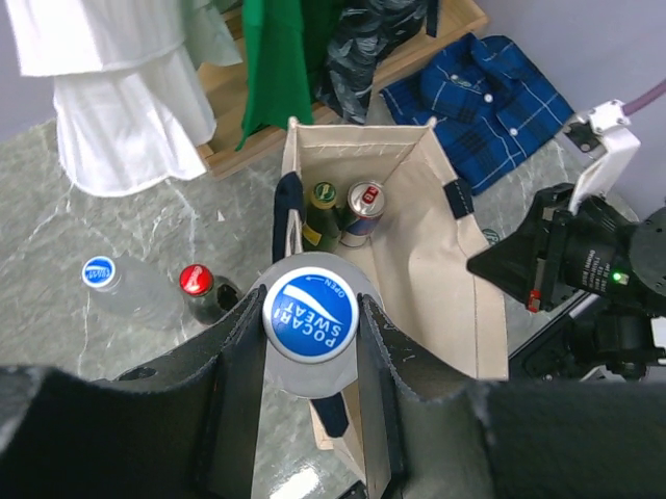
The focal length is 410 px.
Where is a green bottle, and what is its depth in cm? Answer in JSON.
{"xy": [319, 228], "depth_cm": 49.9}
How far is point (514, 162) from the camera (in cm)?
69.1
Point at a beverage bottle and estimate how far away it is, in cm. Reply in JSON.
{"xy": [126, 286], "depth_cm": 40.4}
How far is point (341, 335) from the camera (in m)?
0.120
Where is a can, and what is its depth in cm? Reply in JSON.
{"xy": [366, 198], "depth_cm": 51.0}
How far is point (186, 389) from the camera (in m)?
0.063
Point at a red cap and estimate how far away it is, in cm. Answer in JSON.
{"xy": [195, 276], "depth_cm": 34.5}
